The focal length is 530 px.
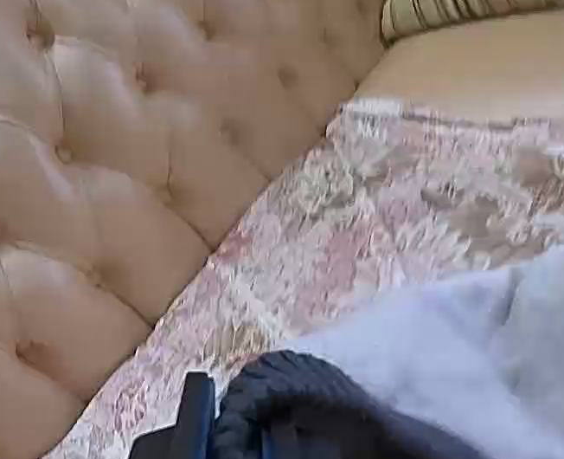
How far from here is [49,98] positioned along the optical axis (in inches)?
22.31

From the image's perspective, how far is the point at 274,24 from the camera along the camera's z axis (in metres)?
0.797

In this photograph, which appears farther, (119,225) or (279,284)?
(119,225)

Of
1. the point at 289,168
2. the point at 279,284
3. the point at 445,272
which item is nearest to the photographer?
the point at 445,272

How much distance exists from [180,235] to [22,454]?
1.129 ft

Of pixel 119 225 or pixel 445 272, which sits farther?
pixel 119 225

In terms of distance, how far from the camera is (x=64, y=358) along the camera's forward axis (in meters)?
0.574

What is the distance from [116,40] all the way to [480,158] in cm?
45.3

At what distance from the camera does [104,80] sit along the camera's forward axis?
612 millimetres

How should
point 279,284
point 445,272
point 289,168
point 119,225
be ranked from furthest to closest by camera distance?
point 289,168, point 119,225, point 279,284, point 445,272

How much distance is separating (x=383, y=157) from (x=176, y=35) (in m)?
0.322

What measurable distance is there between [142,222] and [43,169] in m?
0.143

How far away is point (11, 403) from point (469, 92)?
2.201 feet

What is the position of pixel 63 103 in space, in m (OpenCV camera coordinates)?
(-0.253, -0.151, 0.577)

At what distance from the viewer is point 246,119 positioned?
2.506 ft

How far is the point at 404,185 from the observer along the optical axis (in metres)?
0.539

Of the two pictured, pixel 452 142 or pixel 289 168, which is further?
pixel 289 168

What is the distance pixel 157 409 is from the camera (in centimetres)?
46.9

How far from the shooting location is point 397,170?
57.0 centimetres

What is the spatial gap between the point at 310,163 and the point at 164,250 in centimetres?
22.0

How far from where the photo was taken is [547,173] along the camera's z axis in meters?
0.438

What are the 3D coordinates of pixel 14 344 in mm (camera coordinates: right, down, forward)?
(-299, 127, 535)

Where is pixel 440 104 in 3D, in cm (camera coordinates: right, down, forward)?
(20.3, -16.0, 64.9)
